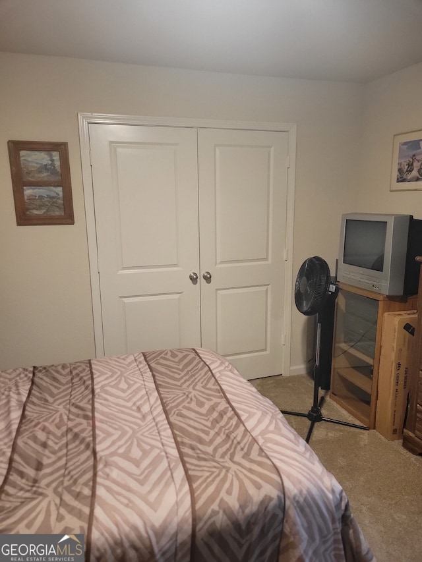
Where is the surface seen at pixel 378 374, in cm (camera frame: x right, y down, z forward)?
(113, 63, 264)

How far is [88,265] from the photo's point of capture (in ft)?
9.43

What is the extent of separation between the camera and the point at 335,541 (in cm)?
129

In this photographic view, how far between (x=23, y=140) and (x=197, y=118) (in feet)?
3.99

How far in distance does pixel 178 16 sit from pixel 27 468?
212cm

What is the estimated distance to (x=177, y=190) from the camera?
2975 millimetres

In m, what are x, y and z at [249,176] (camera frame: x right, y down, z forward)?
(0.31, -0.84, 3.13)

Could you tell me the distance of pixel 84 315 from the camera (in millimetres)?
2936

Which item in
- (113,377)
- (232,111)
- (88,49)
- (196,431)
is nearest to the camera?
(196,431)

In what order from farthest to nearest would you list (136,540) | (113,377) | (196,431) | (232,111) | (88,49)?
(232,111)
(88,49)
(113,377)
(196,431)
(136,540)

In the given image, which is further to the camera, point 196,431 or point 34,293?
point 34,293

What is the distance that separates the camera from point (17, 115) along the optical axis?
2.57 metres

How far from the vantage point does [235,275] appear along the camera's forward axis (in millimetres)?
3254

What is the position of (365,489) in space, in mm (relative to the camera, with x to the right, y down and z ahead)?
(851, 1147, 2154)

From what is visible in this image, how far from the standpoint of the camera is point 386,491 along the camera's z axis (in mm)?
2139

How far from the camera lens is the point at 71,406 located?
66.6 inches

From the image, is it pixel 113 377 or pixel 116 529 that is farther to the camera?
pixel 113 377

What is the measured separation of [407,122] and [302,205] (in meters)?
0.95

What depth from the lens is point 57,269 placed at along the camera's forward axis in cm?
281

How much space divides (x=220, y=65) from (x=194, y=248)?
1.31 metres

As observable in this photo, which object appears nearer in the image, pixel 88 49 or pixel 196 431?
pixel 196 431

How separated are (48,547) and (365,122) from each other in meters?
3.52

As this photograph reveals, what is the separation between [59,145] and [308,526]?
258 cm
